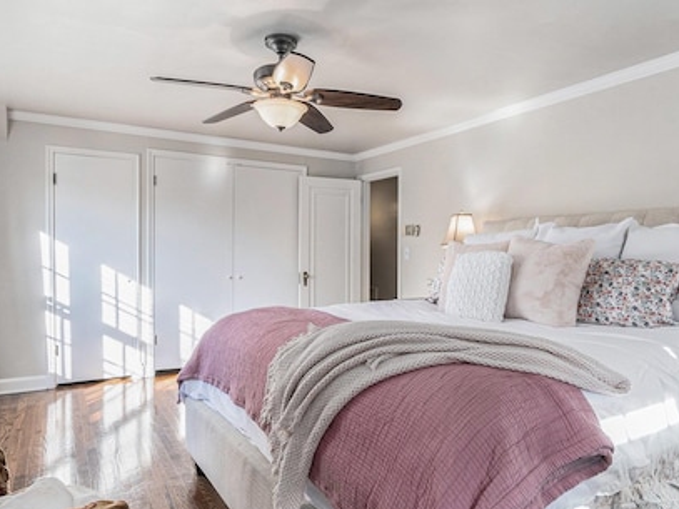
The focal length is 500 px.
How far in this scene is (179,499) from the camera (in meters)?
2.41

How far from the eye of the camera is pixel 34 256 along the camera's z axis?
13.9ft

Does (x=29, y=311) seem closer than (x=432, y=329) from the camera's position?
No

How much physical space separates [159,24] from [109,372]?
3.22m

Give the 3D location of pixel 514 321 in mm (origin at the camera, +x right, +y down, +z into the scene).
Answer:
(881, 334, 2493)

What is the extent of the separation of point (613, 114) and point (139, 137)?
3867mm

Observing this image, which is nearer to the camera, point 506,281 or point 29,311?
point 506,281

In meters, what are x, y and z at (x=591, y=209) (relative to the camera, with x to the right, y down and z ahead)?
(1.66, -0.30, 3.25)

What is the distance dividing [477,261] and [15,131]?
12.6 ft

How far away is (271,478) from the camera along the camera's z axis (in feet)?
5.61

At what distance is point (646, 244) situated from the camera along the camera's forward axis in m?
2.51

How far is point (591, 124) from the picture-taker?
10.6ft

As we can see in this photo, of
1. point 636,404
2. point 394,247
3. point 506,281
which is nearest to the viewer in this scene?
point 636,404

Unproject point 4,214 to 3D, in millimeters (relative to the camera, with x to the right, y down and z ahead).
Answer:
(-2710, -325, 4133)

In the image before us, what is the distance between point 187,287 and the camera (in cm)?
484

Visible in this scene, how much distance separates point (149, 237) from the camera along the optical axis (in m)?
4.64

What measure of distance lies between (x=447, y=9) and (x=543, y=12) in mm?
446

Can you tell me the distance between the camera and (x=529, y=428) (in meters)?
1.15

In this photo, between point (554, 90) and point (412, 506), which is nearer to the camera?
point (412, 506)

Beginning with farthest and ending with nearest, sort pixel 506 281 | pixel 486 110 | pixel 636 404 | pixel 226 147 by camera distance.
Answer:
pixel 226 147
pixel 486 110
pixel 506 281
pixel 636 404

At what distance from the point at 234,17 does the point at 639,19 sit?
1.93 metres

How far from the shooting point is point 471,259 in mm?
2691

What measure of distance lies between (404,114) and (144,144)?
240 centimetres
